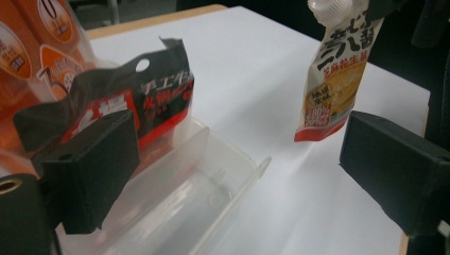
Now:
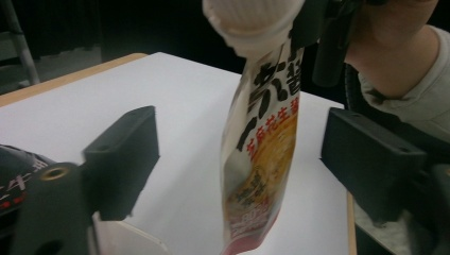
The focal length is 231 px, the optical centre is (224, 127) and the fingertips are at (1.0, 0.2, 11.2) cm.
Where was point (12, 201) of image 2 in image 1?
[172, 90]
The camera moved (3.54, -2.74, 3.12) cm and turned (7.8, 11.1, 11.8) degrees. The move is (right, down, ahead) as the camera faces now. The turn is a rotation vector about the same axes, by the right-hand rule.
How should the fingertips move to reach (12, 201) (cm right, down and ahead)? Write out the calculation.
In image 1: (172, 90)
Lens distortion: small
Corrected for the turn = (172, 90) rotated by (-7.8, -11.1, -11.8) degrees = (119, 137)
Disparity in x = 119 - 12 = 107 px
Pixels from centre = 119 - 224 = -105 px
Depth = (focal length * move right - pixels from centre * move ahead) / disparity = (231 * 3.54 - (-105) * 3.12) / 107 = (817.74 - (-327.6)) / 107 = 1145.34 / 107 = 10.7 cm
Right of the camera = (x - centre x) * depth / focal length = (12 - 224) * 10.7 / 231 = -9.8 cm
Down from the camera = (y - centre y) * depth / focal length = (201 - 127) * 10.7 / 231 = 3.4 cm
From the fingertips = (right, down, depth) - fingertips = (-9.8, 3.4, 10.7) - (1.0, 0.2, 11.2) = (-10.8, 3.2, -0.5) cm
Between the fingers? no
